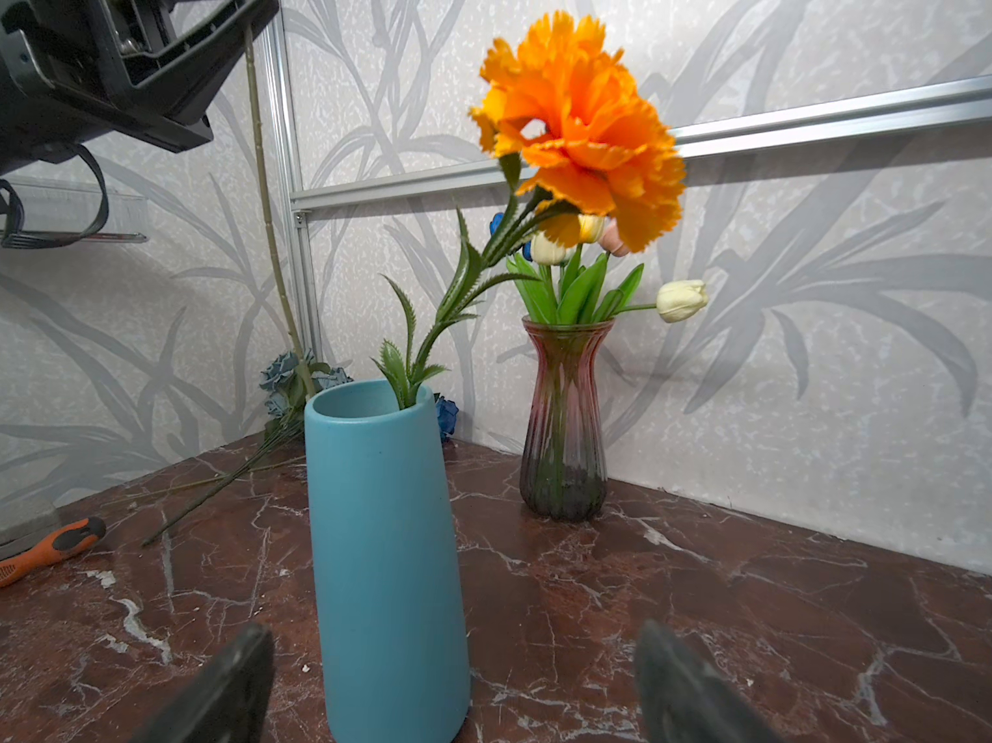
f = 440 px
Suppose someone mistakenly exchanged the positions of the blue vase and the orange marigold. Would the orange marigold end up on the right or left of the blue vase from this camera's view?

Left

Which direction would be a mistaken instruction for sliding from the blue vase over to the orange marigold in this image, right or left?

Left

